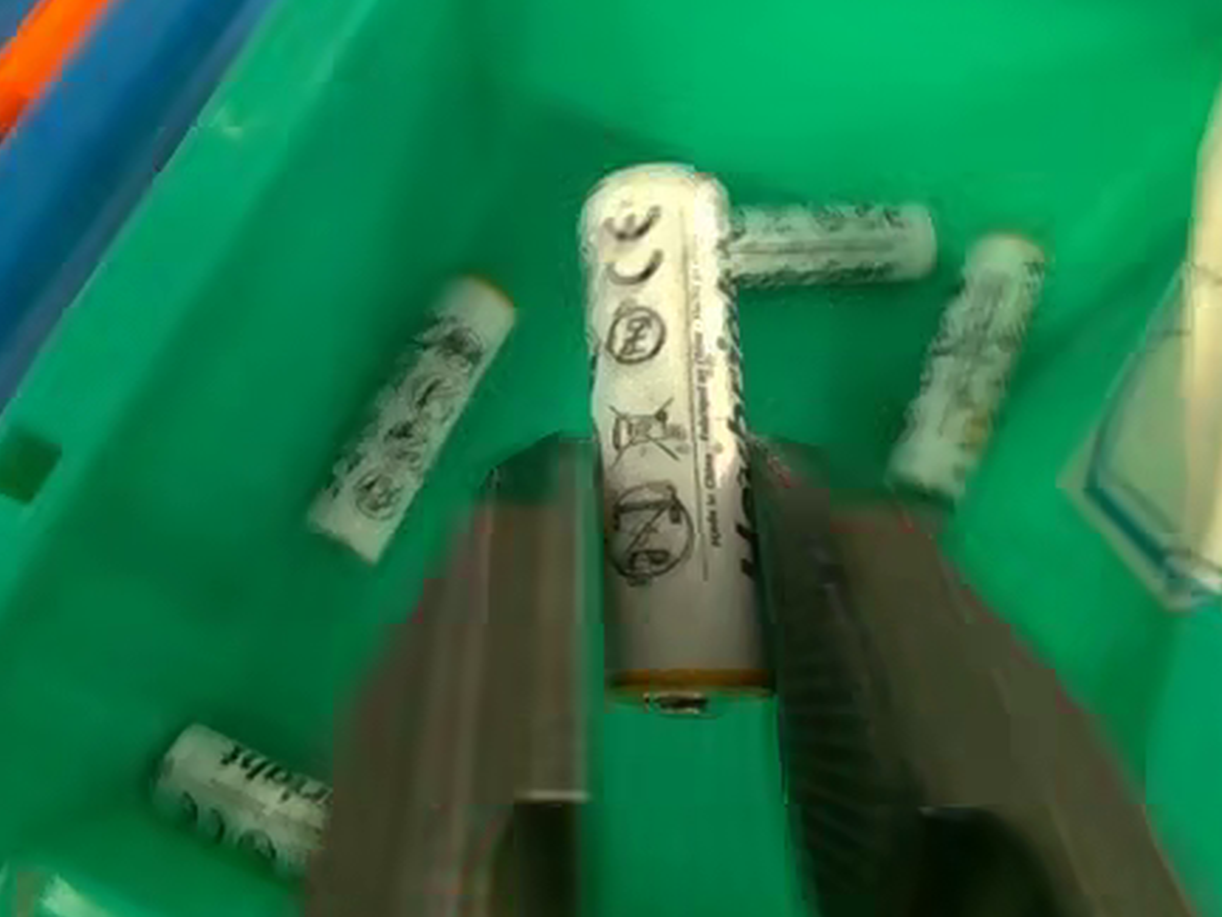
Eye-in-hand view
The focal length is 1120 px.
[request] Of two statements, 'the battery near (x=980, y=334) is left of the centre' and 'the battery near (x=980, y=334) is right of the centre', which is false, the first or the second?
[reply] The first.
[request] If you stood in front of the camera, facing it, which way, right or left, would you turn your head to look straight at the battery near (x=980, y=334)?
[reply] Left.
